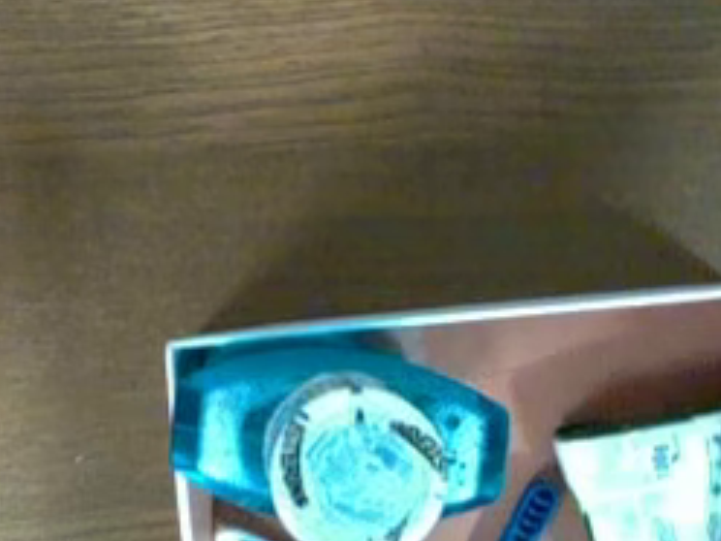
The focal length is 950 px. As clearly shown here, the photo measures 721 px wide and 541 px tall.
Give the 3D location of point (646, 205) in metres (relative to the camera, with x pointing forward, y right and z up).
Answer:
(0.355, 0.099, 0.022)

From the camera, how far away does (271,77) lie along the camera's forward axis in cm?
34.6

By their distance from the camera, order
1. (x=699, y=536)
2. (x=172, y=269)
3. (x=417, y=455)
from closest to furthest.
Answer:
1. (x=417, y=455)
2. (x=699, y=536)
3. (x=172, y=269)

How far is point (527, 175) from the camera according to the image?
1.156 feet

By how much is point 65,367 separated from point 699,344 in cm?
22.6

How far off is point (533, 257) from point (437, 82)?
7.1 centimetres

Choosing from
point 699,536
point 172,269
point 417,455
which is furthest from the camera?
point 172,269

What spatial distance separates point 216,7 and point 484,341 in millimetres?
154

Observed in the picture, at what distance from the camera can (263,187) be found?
34.4cm

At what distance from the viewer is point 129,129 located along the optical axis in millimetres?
341

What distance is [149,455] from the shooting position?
33.5 centimetres

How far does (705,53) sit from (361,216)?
5.24 inches

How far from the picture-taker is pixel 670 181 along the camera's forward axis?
356 millimetres

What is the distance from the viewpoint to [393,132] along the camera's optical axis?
1.146 feet

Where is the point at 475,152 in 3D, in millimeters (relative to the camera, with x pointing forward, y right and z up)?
(351, 39, 41)

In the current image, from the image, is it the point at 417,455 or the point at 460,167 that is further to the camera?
the point at 460,167

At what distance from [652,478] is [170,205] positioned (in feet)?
0.615

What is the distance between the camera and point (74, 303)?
336 millimetres

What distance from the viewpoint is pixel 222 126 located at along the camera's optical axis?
344 millimetres

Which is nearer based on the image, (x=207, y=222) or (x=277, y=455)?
(x=277, y=455)

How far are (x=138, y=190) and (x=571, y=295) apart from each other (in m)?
0.160

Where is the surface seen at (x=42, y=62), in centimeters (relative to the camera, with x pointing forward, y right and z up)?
(34.0, -11.7, 7.7)

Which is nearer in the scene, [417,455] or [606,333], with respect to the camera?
[417,455]
